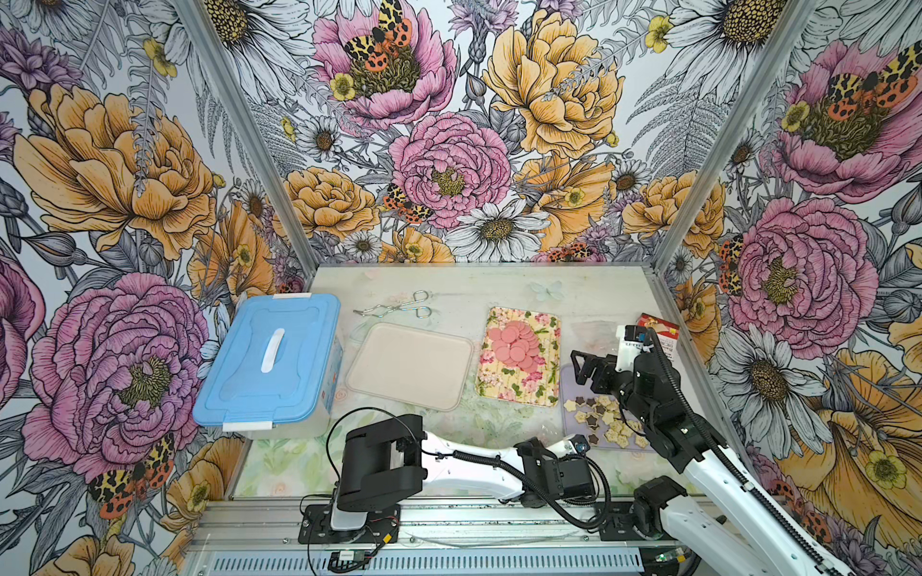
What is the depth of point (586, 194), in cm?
107.4
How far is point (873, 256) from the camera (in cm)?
61.4
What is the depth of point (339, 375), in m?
0.971
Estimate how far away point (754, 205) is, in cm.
86.5
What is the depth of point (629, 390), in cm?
66.3
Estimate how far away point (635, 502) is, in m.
0.677
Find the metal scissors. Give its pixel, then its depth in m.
(419, 297), 1.156 m
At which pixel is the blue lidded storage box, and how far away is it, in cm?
(277, 372), 78.8 cm
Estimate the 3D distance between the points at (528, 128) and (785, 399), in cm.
85.3
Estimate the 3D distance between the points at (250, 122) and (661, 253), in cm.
124.7
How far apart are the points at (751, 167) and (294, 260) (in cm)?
129.1
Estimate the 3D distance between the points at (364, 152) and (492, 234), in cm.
45.4
